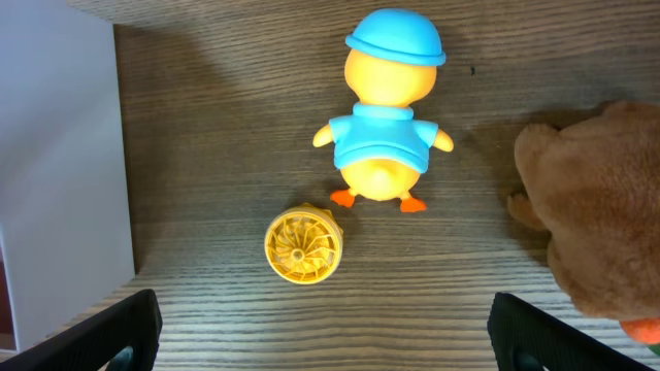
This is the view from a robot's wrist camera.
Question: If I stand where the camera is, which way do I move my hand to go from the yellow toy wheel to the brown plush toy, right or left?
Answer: right

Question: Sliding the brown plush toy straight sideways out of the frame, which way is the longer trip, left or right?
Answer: left

